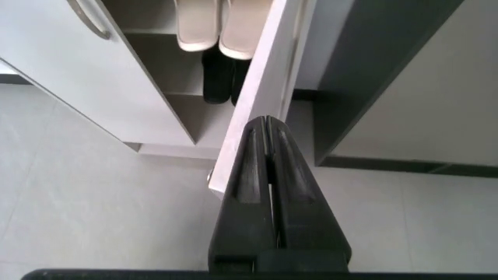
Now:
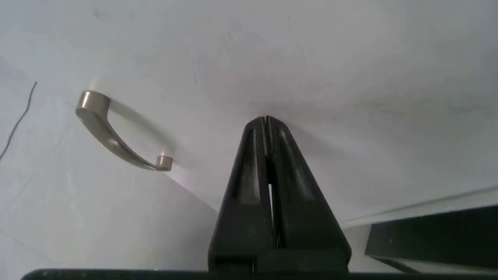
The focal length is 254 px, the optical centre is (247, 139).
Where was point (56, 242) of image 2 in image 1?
[59, 251]
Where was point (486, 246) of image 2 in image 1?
[356, 107]
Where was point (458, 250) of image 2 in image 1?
[348, 120]
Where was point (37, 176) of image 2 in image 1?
[18, 204]
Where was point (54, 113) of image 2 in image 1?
[14, 146]
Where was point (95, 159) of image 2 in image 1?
[70, 173]
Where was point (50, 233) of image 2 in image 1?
[51, 246]
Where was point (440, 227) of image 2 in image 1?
[340, 115]
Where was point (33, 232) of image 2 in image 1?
[34, 252]
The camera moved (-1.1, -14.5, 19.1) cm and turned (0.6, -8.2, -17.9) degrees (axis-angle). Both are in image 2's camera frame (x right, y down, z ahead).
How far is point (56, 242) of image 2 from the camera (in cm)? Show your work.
Match in image 1: (59, 251)
Lens distortion: small
Corrected for the turn = (59, 251) rotated by (-0.6, 8.2, 17.9) degrees = (87, 191)
Shift in y = 191 - 242 = -51 px
Pixels from centre = 191 - 139 = 52 px
Depth = (focal length * move down - pixels from centre * move ahead) / shift = (254 * (-14.5) - 52 * 19.1) / (-51) = (-3683 - 993.2) / (-51) = -4676.2 / (-51) = 91.7 cm
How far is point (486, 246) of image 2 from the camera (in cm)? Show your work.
Match in image 1: (356, 107)
Lens distortion: small
Corrected for the turn = (356, 107) rotated by (-0.6, 8.2, 17.9) degrees = (406, 151)
Shift in y = 151 - 246 = -95 px
Pixels from centre = 151 - 139 = 12 px
Depth = (focal length * move down - pixels from centre * move ahead) / shift = (254 * (-14.5) - 12 * 19.1) / (-95) = (-3683 - 229.2) / (-95) = -3912.2 / (-95) = 41.2 cm
